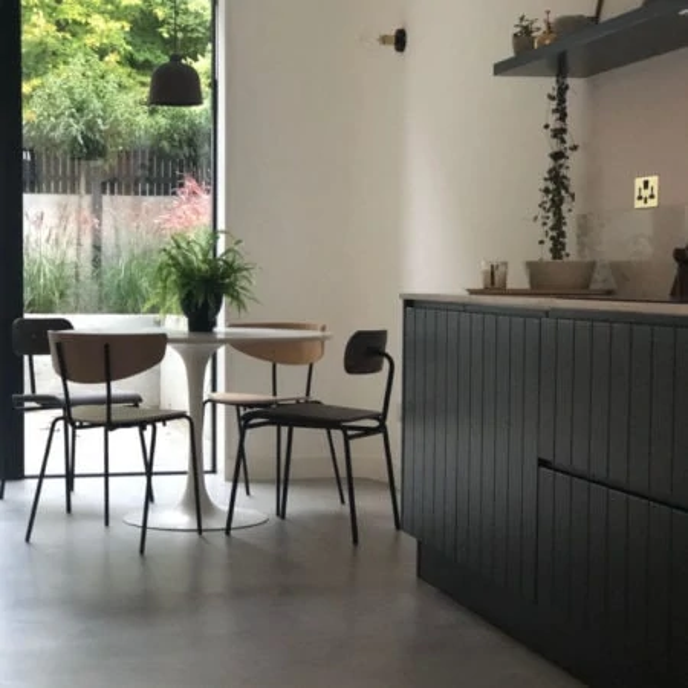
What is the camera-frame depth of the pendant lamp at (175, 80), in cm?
570.7
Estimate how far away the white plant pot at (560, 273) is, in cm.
411.7
